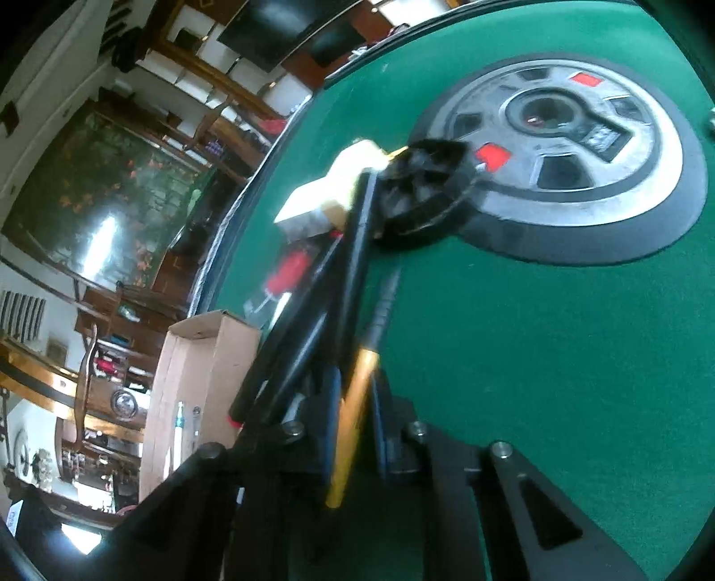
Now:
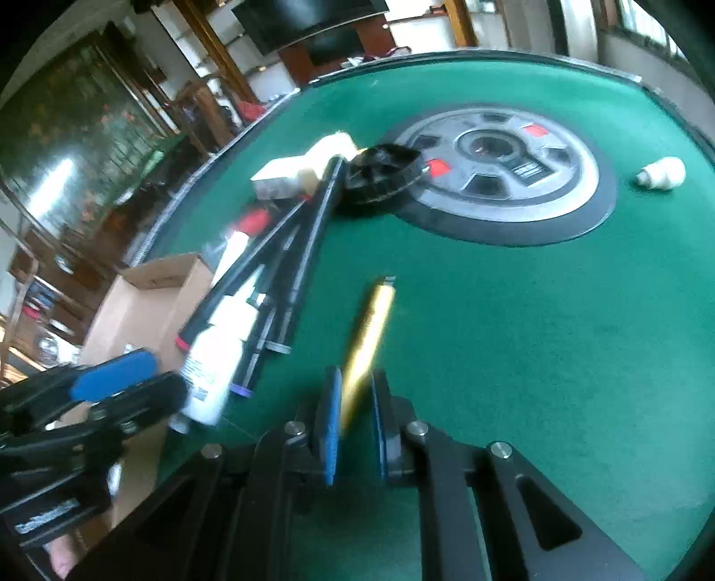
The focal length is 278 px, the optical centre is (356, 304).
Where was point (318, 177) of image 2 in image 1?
[345, 207]
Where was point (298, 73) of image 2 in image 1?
[309, 78]
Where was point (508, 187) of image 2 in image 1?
[588, 168]
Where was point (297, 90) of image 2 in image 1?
[310, 97]
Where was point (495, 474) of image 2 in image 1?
on the gripper
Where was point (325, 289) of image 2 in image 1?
[388, 357]
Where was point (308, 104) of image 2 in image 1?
[326, 109]
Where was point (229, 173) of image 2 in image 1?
[259, 209]
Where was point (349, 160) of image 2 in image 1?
[381, 173]
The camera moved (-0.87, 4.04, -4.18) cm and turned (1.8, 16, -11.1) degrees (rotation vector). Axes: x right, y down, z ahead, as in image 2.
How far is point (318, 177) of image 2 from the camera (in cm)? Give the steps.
Same point in image 1: (345, 207)
Lens distortion: too large to triangulate
Depth ≈ 19.0 cm
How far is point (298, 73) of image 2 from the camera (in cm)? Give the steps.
Same point in image 1: (309, 78)
Lens distortion: too large to triangulate
Depth ≈ 192.1 cm
